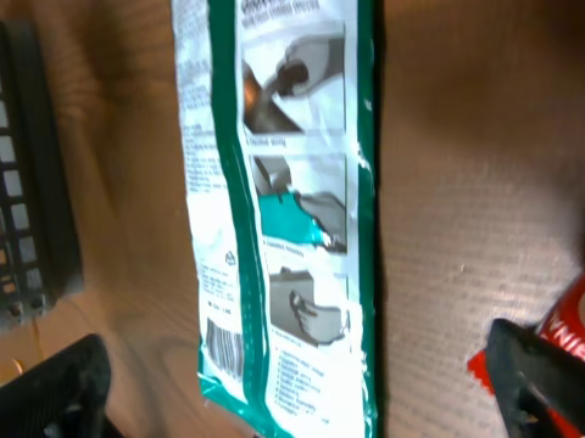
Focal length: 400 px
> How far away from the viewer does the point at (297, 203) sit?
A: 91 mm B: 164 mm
B
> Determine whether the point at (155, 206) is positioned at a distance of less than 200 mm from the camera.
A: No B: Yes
A
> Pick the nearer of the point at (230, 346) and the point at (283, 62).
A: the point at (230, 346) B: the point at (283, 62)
B
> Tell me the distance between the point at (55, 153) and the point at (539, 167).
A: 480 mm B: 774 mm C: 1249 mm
A
